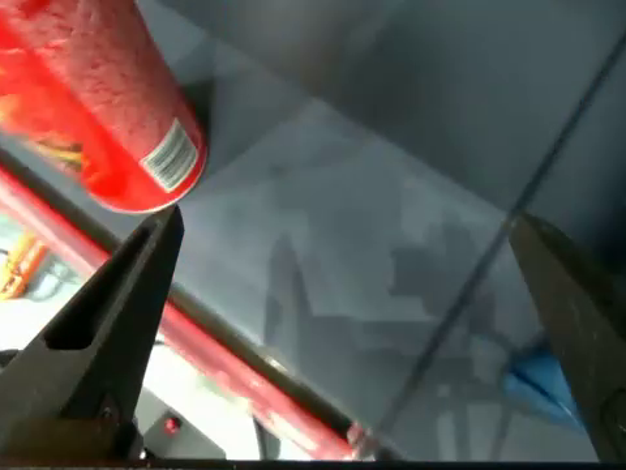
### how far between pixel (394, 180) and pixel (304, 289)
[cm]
About 7.5 cm.

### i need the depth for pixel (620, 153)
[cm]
About 22.7 cm.

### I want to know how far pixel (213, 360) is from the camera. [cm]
About 20.8 cm.

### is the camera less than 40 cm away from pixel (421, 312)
Yes.

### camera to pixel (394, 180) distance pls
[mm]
About 226 mm.

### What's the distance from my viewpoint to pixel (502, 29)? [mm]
About 254 mm.

